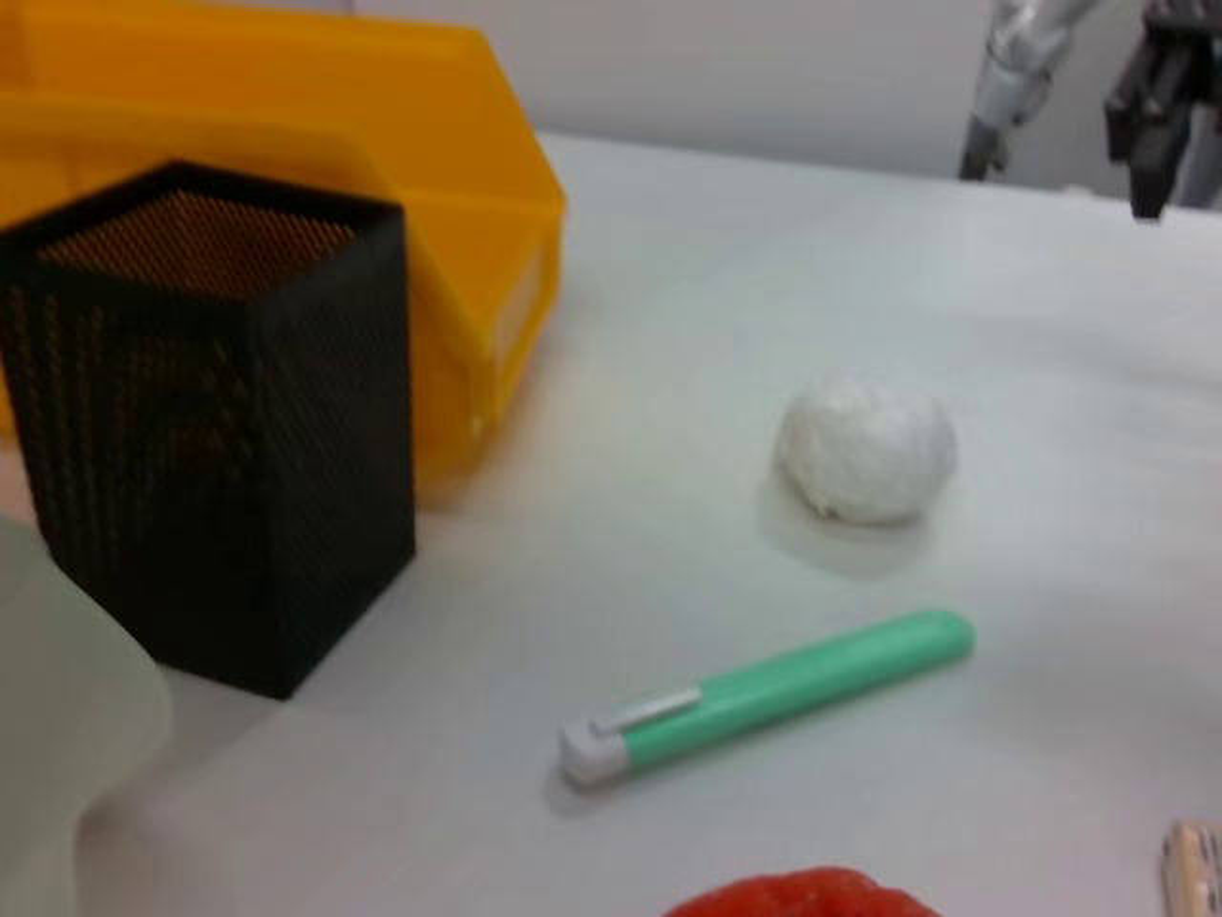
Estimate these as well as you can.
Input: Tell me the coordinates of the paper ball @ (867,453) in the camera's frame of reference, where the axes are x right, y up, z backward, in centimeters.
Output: (8.3, 0.3, -36.0)
